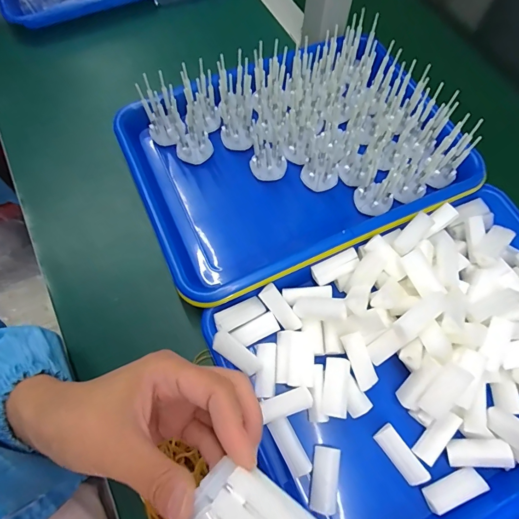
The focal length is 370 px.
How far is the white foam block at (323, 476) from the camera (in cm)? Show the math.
Endpoints: (327, 446), (322, 514)
Real size ≈ 5.5 cm
Size in the image = √((327 − 322)² + (514 − 446)²) = 68 px
Distance from the camera = focal length × real size ÷ size in the image = 370 × 5.5 ÷ 68 = 29.9 cm
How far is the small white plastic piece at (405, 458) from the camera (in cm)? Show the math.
Endpoints: (380, 429), (423, 483)
Real size ≈ 5.6 cm
Size in the image = √((423 − 380)² + (483 − 429)²) = 69 px
Distance from the camera = focal length × real size ÷ size in the image = 370 × 5.6 ÷ 69 = 30.0 cm
